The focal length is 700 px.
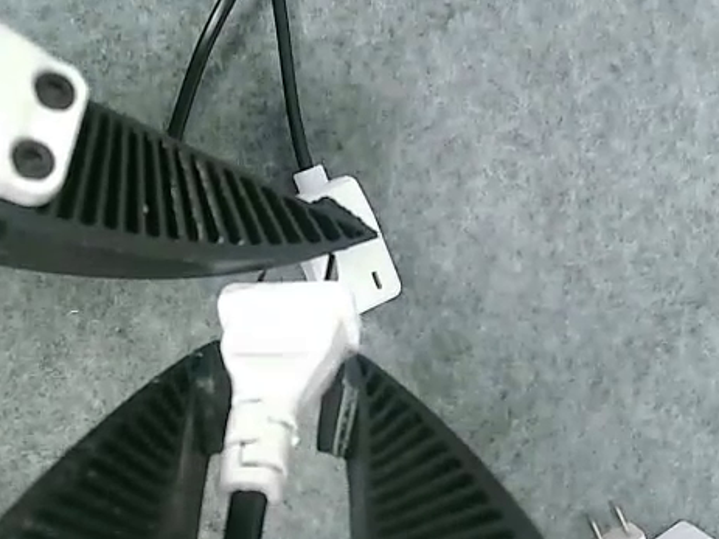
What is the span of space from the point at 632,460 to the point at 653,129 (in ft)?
0.474

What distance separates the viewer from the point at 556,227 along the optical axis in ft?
0.980

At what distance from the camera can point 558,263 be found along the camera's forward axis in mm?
300

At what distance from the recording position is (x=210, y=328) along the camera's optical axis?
26.4 centimetres

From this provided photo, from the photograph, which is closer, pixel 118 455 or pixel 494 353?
pixel 118 455

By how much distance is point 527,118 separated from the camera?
0.954 ft

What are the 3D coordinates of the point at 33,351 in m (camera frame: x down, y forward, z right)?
(0.030, 0.248, -0.118)

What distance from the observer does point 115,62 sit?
0.246 metres

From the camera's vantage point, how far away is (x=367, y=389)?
116 millimetres

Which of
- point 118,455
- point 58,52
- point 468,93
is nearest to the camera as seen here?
point 118,455

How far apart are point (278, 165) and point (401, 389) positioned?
0.165 metres

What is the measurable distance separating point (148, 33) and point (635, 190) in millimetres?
209

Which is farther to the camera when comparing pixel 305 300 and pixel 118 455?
pixel 305 300

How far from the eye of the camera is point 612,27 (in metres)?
0.297

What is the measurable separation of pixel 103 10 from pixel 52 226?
0.171m

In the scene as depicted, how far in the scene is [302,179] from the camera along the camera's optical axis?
0.851ft

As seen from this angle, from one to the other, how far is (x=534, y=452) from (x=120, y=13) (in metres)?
0.240

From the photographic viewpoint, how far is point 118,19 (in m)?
0.244

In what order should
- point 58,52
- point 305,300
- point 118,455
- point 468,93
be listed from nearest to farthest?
1. point 118,455
2. point 305,300
3. point 58,52
4. point 468,93

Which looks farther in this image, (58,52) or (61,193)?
(58,52)

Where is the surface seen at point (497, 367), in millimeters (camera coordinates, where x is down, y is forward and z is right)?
(41, 297, 58)

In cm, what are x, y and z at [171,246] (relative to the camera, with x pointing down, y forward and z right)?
(-0.4, 11.5, -3.1)

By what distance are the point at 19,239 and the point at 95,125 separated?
2.6 centimetres
